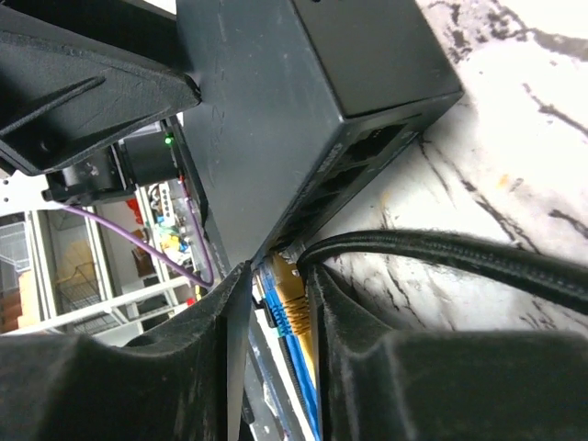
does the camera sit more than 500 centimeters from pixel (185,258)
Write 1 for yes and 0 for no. 0
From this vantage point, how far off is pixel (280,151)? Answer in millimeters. 81 millimeters
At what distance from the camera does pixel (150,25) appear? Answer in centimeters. 15.8 centimeters
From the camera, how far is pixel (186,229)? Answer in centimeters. 82.8 centimeters
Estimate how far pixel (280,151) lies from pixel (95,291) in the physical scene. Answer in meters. 2.437 meters
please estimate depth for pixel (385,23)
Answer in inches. 2.4 inches
